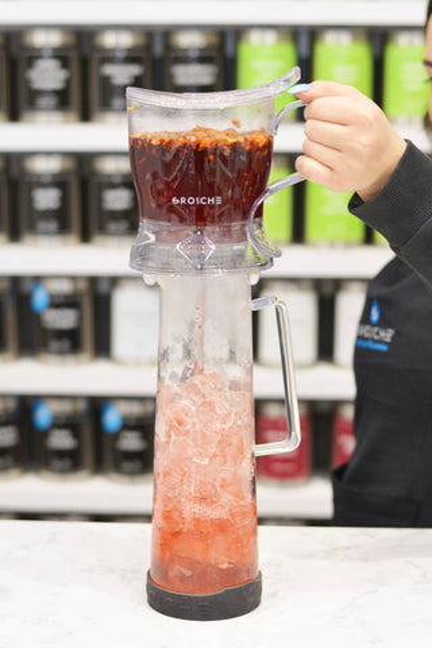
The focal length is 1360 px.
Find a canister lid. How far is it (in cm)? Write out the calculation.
Position in the image: (120, 39)
Edge pixels: (93, 39), (147, 39)
Apparent span = 147 - 93 = 54 px
Physical span ≈ 8.3 cm
Distance from the camera = focal length × physical span / apparent span = 1360 × 8.3 / 54 = 209.0 cm
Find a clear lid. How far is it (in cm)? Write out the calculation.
Position in the image: (212, 96)
Edge pixels: (128, 103), (296, 83)
Apparent span = √((296 - 128)² + (103 - 83)²) = 169 px
Physical span ≈ 13.5 cm
Distance from the camera = focal length × physical span / apparent span = 1360 × 13.5 / 169 = 108.6 cm
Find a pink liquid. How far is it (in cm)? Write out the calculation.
Position in the image: (204, 488)
Edge pixels: (204, 374), (204, 593)
Apparent span = 593 - 374 = 219 px
Physical span ≈ 18.4 cm
Distance from the camera = focal length × physical span / apparent span = 1360 × 18.4 / 219 = 114.3 cm
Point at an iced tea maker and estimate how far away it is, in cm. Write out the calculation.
Position in the image: (208, 335)
Edge pixels: (208, 96), (208, 618)
Apparent span = 618 - 96 = 522 px
Physical span ≈ 43.7 cm
Distance from the camera = focal length × physical span / apparent span = 1360 × 43.7 / 522 = 113.9 cm
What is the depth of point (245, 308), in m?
1.15
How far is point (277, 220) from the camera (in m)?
2.14
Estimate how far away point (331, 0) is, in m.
2.09
